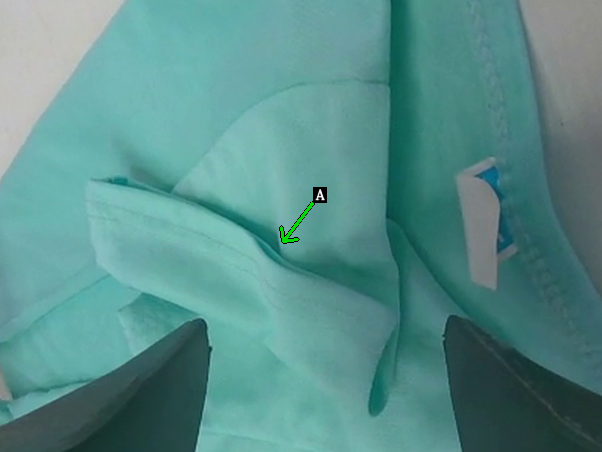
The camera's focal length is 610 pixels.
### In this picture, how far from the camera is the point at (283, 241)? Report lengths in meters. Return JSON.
{"answer_m": 0.198}

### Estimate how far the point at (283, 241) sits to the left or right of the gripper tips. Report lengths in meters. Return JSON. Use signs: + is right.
{"right_m": -0.012}

